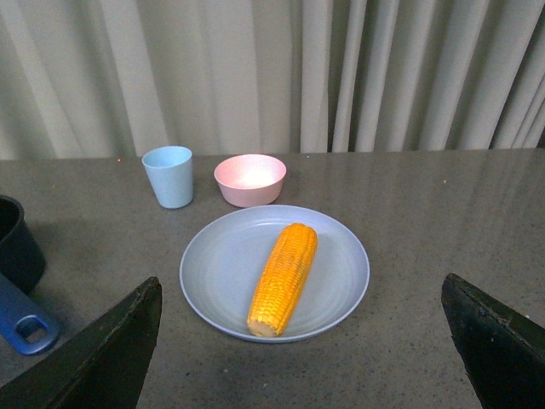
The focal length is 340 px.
| object width the corn seen at (x=283, y=277) | 47 millimeters |
